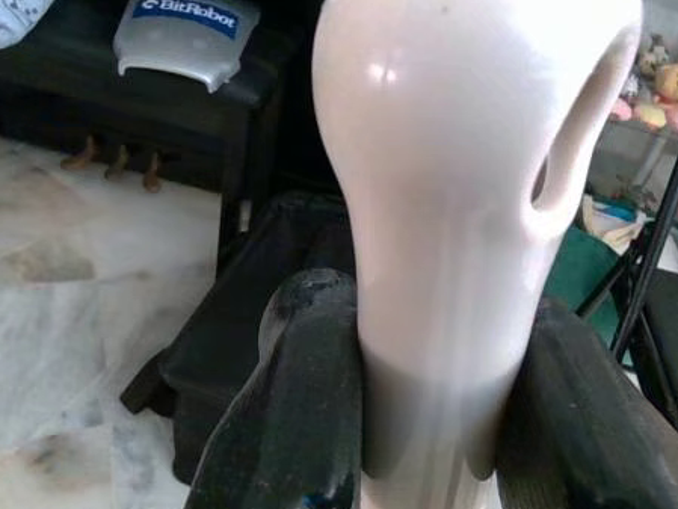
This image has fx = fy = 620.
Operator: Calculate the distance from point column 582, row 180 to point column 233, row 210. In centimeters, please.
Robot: 96.3
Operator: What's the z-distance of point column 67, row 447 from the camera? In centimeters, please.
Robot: 88.6
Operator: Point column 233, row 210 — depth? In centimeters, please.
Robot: 100.4
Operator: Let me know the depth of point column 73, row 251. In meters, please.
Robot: 1.161
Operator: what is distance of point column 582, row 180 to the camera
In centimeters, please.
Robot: 6.3
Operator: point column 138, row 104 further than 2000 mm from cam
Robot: Nope
